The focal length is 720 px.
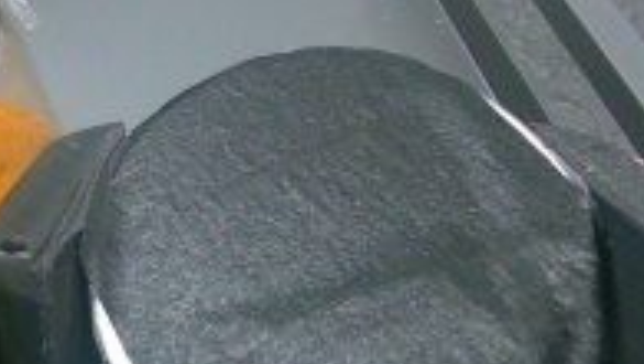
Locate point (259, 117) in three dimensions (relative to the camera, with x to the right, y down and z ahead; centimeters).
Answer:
(-0.7, -0.8, 8.3)

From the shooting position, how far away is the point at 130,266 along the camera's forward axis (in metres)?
0.07

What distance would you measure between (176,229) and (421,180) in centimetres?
2.7

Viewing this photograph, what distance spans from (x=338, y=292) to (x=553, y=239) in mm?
24

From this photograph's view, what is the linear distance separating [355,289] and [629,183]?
3.6cm

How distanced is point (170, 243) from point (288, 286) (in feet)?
0.04

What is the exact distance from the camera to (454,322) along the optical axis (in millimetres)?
74

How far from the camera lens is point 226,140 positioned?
0.266ft

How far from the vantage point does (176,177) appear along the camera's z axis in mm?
79

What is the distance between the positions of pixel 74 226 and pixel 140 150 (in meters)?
0.01

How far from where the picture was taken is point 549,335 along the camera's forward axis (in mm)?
74

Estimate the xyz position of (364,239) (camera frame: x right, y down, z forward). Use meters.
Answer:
(0.004, 0.006, 0.077)

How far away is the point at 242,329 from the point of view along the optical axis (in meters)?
0.07

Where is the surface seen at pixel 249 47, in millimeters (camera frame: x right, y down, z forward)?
(-29, -54, 284)

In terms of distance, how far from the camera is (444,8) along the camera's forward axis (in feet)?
0.98

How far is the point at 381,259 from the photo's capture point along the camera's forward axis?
76 millimetres

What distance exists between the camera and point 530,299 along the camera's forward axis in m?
0.08

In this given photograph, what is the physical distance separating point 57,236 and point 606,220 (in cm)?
6.0
